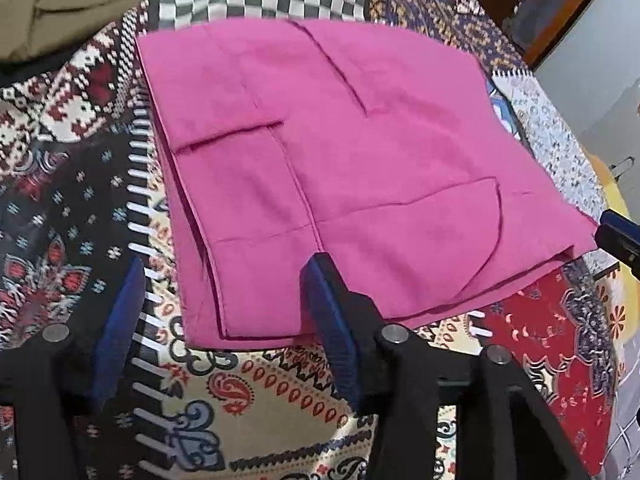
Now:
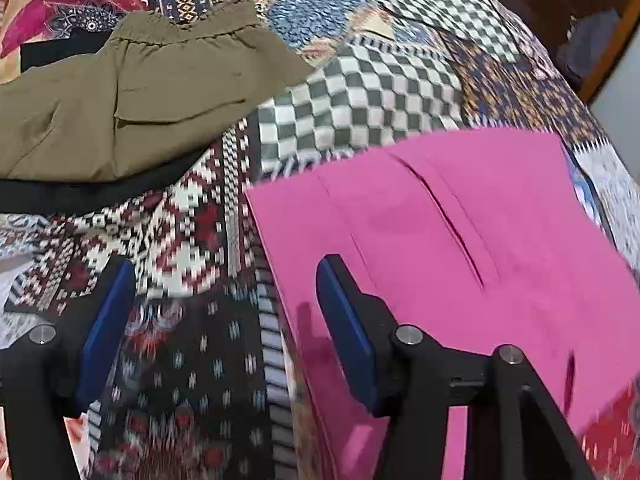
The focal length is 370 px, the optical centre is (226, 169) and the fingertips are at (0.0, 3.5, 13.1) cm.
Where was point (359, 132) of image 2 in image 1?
[253, 11]
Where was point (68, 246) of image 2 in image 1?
out of view
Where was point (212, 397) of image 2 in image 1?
[80, 223]
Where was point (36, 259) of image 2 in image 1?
out of view
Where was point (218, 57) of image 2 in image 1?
out of view
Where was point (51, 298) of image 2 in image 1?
out of view
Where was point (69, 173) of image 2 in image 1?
out of view
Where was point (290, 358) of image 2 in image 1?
[153, 173]
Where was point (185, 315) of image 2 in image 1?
[69, 157]
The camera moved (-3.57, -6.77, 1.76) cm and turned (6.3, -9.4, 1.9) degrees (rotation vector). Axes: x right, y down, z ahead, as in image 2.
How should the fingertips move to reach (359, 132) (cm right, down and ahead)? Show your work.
Match in image 1: (253, 11)
Lens distortion: too large to triangulate
Depth ~ 26.1 cm
Right of the camera ~ 9.9 cm
Down from the camera ~ -2.7 cm
Offset = (right, down, depth) - fingertips = (9.9, -2.7, 26.1) - (0.0, 3.5, 13.1) = (9.9, -6.2, 13.0) cm
Between the fingers? no
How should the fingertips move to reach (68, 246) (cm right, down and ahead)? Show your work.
Match in image 1: out of view, so can't triangulate
Depth ~ 28.0 cm
Right of the camera ~ -12.9 cm
Down from the camera ~ 6.3 cm
Offset = (right, down, depth) - fingertips = (-12.9, 6.3, 28.0) - (0.0, 3.5, 13.1) = (-12.9, 2.8, 14.9) cm
Between the fingers? no
